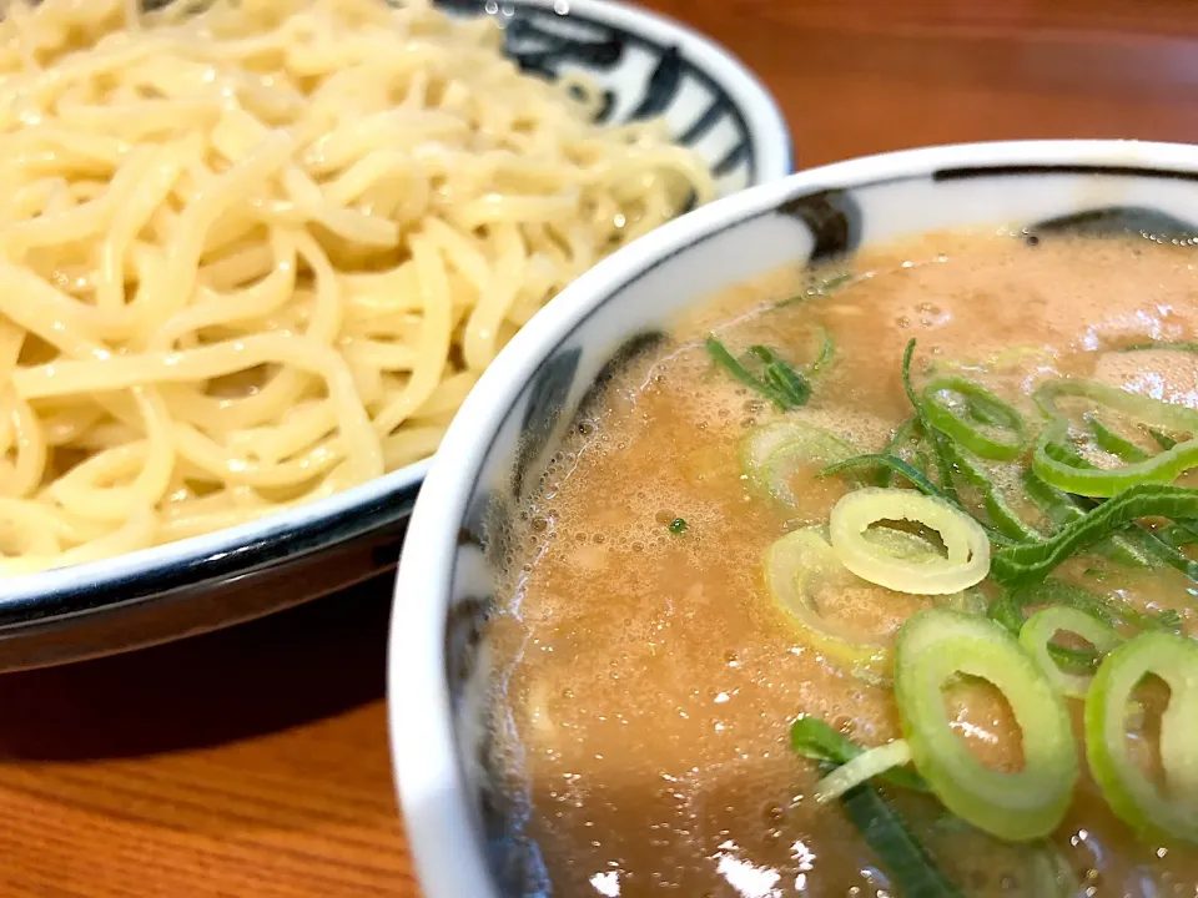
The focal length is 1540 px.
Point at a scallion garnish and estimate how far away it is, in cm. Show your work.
Position in the image: (950, 756)
Opposite edges: (920, 611), (1045, 833)
Apparent size = √((1045 − 920)² + (833 − 611)²) = 255 px
Real size ≈ 2.1 cm
Distance = focal length × real size / apparent size = 1540 × 2.1 / 255 = 12.7 cm
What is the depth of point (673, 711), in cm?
13.3
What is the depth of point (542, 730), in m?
0.130
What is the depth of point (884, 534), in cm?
14.5
